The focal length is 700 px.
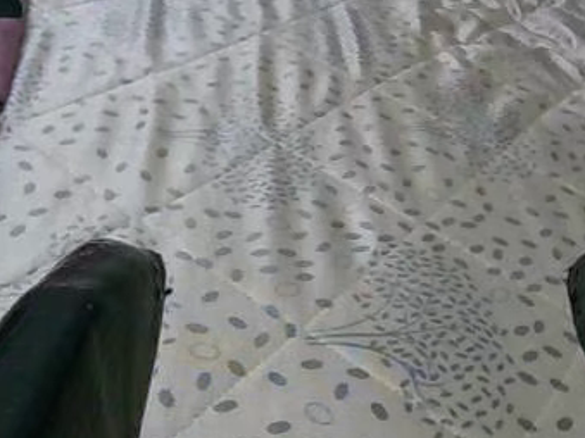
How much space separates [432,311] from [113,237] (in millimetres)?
145

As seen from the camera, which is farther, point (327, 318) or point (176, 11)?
point (176, 11)

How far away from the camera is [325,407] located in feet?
0.862

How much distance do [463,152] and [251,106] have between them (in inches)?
5.06

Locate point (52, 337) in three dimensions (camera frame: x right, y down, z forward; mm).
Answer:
(-23, 11, 69)

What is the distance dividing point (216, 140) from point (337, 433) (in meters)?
0.185

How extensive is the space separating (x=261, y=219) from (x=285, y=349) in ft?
0.257

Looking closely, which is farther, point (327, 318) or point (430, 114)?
point (430, 114)

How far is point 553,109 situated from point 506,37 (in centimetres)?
10.9

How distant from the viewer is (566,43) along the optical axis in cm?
56.7

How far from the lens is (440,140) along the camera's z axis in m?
0.420

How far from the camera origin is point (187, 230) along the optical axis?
32.5 centimetres

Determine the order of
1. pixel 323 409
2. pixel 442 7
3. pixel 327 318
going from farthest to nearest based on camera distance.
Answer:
1. pixel 442 7
2. pixel 327 318
3. pixel 323 409

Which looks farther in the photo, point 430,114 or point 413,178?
point 430,114

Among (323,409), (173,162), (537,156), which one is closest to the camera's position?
(323,409)

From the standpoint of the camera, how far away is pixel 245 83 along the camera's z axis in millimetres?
432

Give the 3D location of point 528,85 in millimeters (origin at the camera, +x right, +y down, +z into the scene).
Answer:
(170, -96, 499)

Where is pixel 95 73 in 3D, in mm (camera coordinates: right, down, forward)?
(-115, -85, 414)

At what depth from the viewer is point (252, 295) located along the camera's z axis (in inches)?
11.82

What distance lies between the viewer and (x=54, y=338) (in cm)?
6.9

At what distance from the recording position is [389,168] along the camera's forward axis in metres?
0.389

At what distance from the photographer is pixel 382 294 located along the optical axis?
31.3 cm

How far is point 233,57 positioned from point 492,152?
174 millimetres
